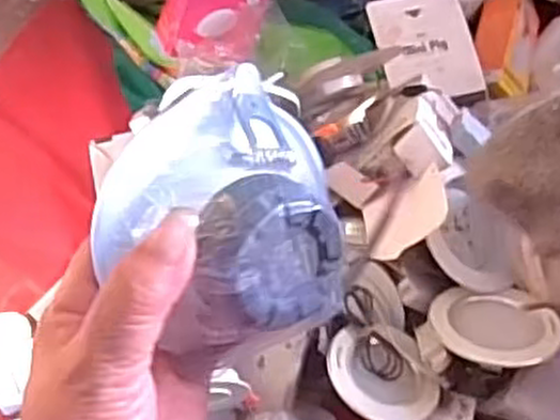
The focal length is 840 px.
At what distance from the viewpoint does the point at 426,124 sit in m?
0.798

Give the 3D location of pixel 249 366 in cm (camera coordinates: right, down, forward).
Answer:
(-2.9, 14.7, 79.2)

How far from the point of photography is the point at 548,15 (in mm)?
1146

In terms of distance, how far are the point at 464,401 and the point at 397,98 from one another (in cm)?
29.8

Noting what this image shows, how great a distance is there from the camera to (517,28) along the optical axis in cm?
107.3

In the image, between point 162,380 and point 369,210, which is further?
point 369,210

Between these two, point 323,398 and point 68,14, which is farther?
point 68,14

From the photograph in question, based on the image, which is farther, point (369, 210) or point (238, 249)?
point (369, 210)

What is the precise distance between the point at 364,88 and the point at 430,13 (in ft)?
0.442

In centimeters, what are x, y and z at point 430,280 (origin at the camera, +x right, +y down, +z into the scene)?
(14.6, 6.9, 83.5)

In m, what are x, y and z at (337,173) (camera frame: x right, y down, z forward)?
(0.057, -0.036, 0.851)

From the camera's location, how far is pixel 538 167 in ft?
1.208

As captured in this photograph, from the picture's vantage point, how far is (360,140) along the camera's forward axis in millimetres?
843

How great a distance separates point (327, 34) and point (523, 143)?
2.093ft

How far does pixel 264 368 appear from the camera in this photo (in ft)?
2.602

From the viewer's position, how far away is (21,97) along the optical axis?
113.8cm

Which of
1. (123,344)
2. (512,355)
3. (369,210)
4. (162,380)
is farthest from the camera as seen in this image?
(369,210)

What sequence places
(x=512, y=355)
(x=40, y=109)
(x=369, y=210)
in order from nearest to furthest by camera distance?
1. (x=512, y=355)
2. (x=369, y=210)
3. (x=40, y=109)

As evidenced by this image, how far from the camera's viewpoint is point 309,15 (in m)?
1.023

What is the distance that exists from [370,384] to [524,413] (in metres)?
0.149

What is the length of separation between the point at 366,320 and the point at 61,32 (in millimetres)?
658

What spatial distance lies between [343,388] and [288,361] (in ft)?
0.183

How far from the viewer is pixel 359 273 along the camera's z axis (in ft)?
2.824
